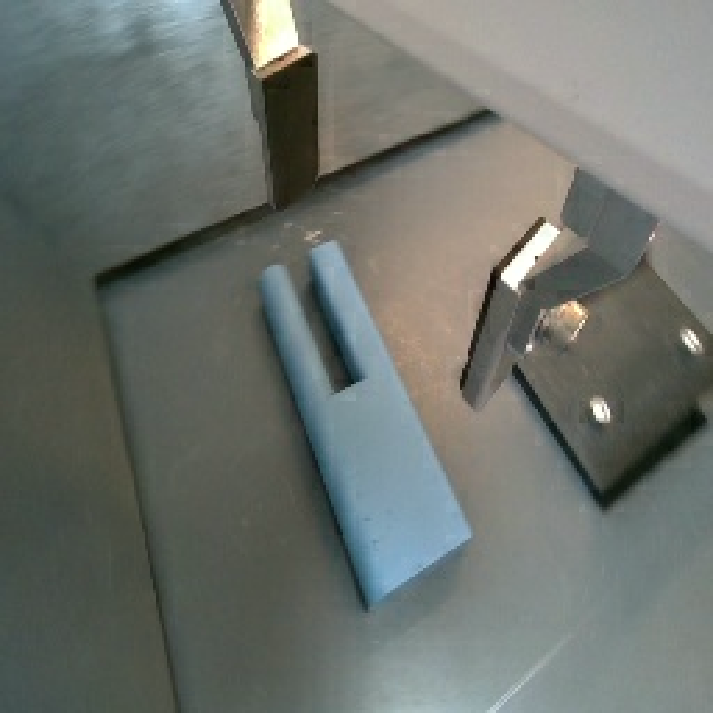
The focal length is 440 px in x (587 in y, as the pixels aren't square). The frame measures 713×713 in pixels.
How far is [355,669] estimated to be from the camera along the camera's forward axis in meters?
0.187

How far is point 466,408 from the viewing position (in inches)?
9.58

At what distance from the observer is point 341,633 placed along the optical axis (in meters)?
0.193

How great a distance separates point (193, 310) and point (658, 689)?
27.4 cm

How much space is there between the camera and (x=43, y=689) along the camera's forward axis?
5.68 inches

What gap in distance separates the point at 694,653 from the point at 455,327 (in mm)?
162

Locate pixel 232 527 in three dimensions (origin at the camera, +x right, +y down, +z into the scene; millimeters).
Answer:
(-56, 61, 211)

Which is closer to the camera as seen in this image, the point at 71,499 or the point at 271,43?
the point at 271,43

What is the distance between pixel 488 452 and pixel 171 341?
18.6cm

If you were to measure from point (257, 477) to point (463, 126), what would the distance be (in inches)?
10.45

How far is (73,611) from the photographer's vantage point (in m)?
0.163

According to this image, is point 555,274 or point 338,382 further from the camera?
point 338,382

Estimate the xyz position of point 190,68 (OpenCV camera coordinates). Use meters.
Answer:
(-0.098, -0.136, 0.268)

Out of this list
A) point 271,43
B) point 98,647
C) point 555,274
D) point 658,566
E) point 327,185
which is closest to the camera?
point 555,274

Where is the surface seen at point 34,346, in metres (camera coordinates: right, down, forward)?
(-0.151, -0.005, 0.207)

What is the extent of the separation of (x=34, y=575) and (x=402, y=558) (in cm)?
14.2

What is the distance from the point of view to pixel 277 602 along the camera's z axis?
0.197 meters

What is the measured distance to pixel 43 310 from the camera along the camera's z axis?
8.73 inches

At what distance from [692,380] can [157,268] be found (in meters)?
0.324

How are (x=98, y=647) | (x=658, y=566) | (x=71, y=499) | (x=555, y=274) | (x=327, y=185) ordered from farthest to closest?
(x=327, y=185) → (x=658, y=566) → (x=71, y=499) → (x=98, y=647) → (x=555, y=274)

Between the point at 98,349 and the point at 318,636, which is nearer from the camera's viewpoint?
the point at 318,636

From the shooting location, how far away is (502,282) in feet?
0.343

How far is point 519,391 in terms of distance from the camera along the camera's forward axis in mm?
249
